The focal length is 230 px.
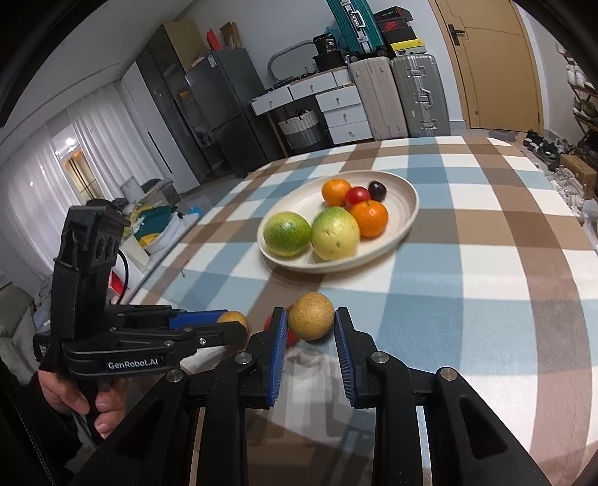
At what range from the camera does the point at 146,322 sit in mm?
165

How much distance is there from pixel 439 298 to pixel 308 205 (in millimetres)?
232

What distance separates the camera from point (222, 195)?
2.254 metres

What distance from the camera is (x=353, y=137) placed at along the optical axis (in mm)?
1677

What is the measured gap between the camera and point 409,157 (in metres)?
0.370

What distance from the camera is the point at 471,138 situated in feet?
1.183

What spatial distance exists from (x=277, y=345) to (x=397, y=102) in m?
1.819

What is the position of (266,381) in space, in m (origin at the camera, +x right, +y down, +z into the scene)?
(-0.015, 0.043, 0.071)

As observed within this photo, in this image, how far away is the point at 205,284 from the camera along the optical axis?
292 millimetres

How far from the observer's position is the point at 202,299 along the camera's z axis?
271mm

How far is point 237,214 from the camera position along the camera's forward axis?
0.432m

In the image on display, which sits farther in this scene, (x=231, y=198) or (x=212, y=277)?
(x=231, y=198)

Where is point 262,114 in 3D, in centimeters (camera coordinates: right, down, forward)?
(-44.8, -134.0, 179.9)

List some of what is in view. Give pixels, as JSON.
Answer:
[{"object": "cream oval plate", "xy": [406, 215]}]

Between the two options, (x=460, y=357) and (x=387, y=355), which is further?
(x=460, y=357)

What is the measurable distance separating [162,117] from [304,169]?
3012 mm

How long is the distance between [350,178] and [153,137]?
11.531ft

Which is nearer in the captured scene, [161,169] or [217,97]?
[217,97]
